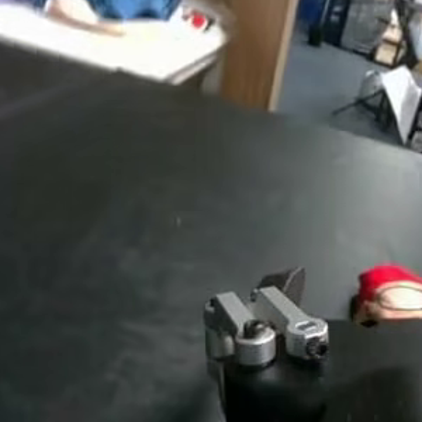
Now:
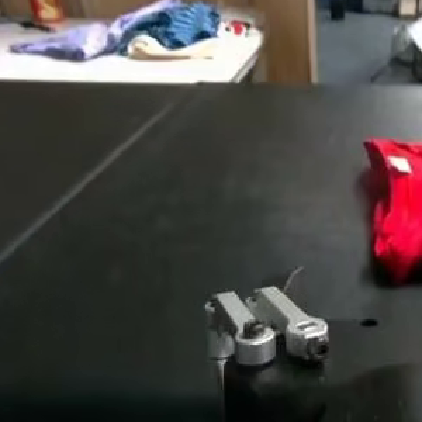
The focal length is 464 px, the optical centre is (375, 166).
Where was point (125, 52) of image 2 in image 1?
[41, 6]
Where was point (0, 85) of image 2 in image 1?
out of view
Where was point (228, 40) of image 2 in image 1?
[181, 29]
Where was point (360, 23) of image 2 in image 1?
[335, 56]
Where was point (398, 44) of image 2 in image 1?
[368, 87]
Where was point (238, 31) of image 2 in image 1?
[197, 23]
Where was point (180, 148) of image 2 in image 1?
[39, 156]
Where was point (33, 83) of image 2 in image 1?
out of view
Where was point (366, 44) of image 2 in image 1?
[335, 78]
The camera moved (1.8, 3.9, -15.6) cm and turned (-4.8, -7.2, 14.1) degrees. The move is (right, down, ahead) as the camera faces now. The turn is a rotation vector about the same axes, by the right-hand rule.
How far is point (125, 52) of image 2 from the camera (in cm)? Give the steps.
In image 1: (41, 6)
Lens distortion: too large to triangulate
Estimated depth ≈ 89.6 cm
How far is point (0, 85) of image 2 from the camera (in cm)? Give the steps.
In image 1: out of view, so can't triangulate
Estimated depth ≈ 71.5 cm
